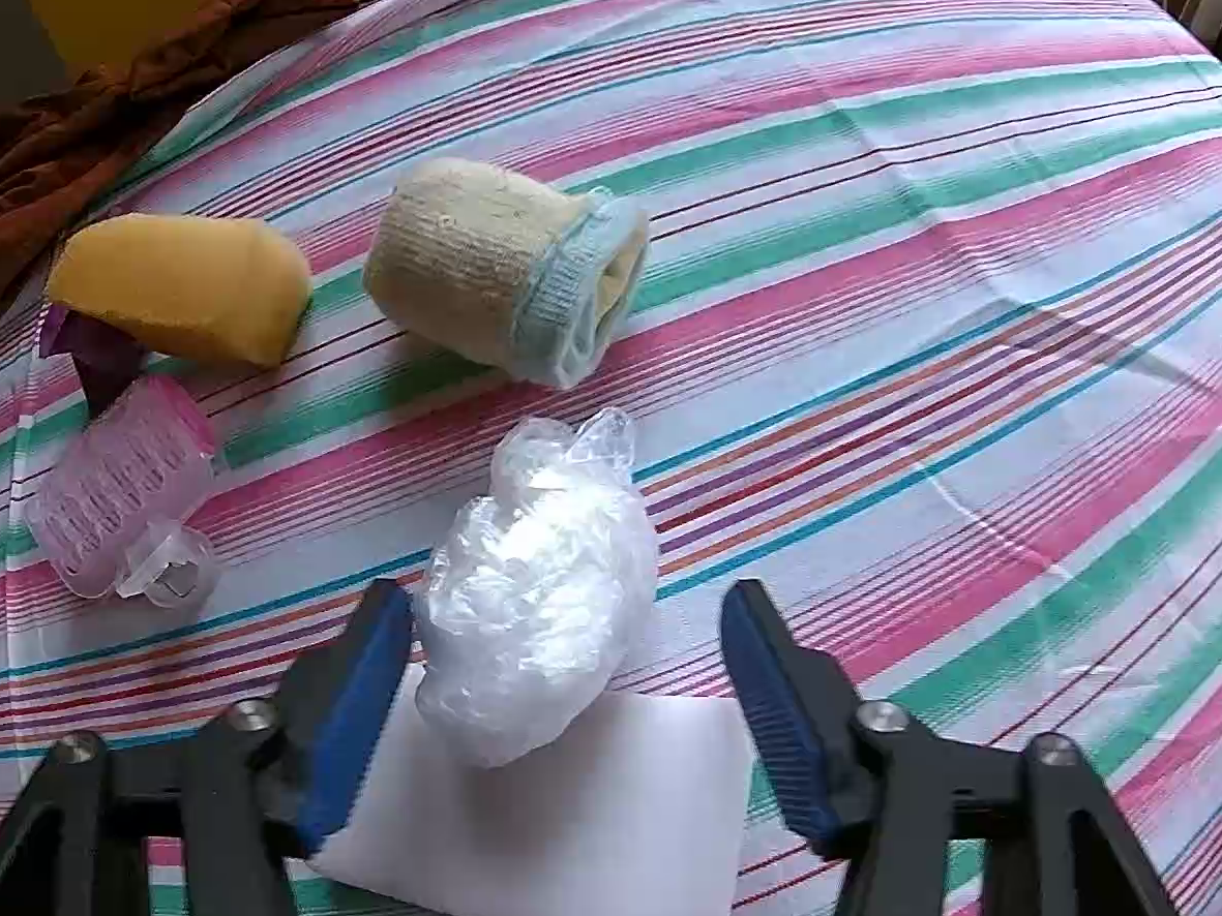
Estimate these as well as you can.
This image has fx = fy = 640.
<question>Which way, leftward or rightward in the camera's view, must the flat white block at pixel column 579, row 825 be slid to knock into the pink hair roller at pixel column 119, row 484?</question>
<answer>Leftward</answer>
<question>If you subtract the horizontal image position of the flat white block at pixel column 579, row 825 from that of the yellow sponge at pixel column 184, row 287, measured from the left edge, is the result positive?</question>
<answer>No</answer>
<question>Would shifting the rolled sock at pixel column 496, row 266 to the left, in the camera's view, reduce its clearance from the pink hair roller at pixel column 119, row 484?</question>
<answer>Yes</answer>
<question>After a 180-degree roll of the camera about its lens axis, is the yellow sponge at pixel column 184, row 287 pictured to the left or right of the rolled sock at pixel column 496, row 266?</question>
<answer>Right</answer>
